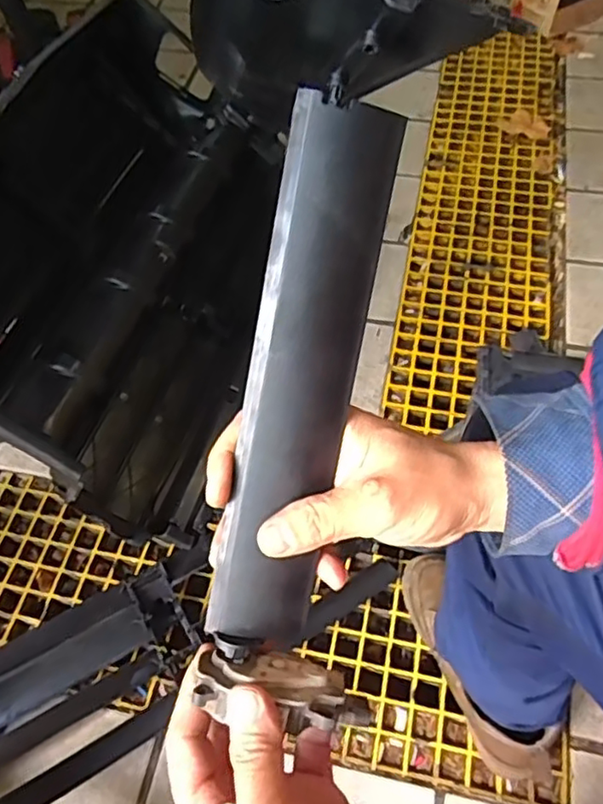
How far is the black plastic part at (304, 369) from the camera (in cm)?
32.1
